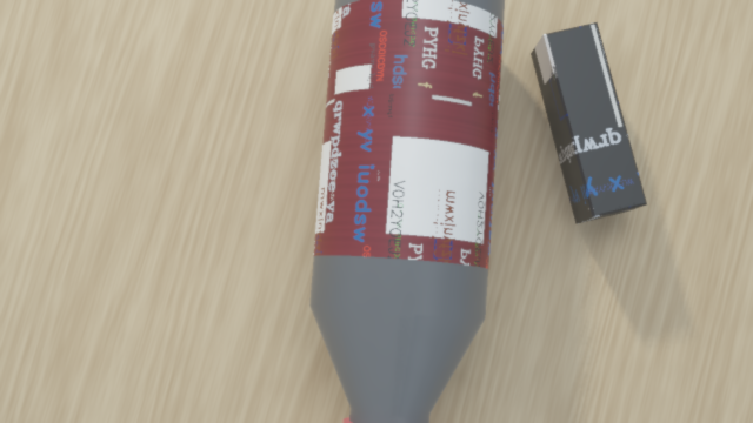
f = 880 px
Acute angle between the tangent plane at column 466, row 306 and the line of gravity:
45°
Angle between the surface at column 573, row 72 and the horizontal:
0°
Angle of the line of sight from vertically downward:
6°
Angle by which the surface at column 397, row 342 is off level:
26°
